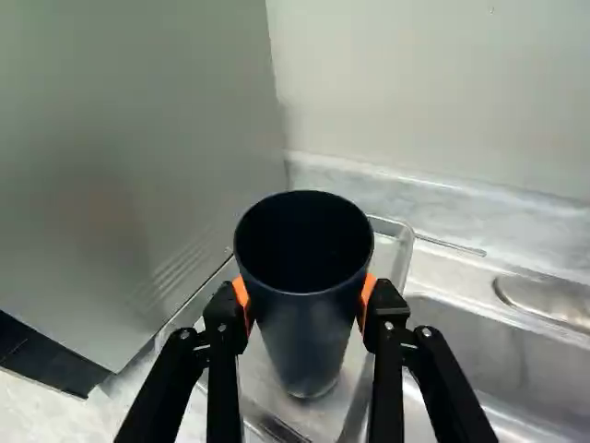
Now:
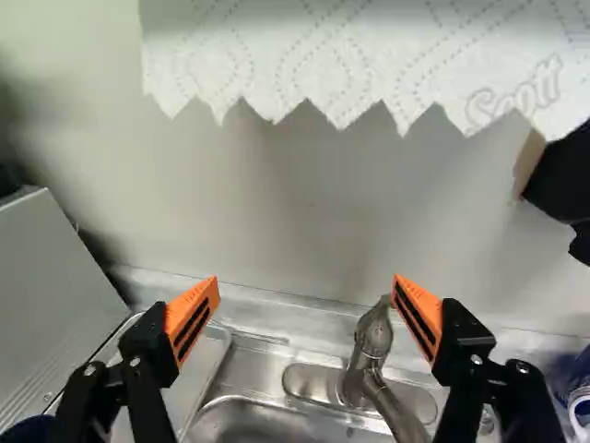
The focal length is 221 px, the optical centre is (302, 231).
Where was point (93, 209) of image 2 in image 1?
[271, 61]
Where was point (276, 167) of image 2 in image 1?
out of view
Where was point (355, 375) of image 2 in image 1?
out of view
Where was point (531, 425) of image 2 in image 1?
on the gripper
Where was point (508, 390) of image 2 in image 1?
on the gripper
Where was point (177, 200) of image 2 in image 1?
[403, 18]
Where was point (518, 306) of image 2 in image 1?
out of view
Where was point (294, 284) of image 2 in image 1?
[529, 168]
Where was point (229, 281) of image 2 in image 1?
[415, 166]
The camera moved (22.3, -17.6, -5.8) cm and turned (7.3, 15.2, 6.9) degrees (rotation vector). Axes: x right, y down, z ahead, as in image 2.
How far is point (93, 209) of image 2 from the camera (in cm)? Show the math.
In image 1: (271, 61)
Lens distortion: small
Corrected for the turn = (271, 61) rotated by (-7.3, -15.2, -6.9) degrees = (194, 98)
Parallax in y = 98 - 209 = -111 px
Pixels from centre = 98 - 231 = -133 px
Depth = (focal length × move down - pixels from centre × move ahead) / parallax = (221 × (-17.6) - (-133) × (-5.8)) / (-111) = (-3889.6 - 771.4) / (-111) = -4661 / (-111) = 42.0 cm
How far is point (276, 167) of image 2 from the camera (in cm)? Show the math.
In image 1: out of view, so can't triangulate
Depth ≈ 29.9 cm
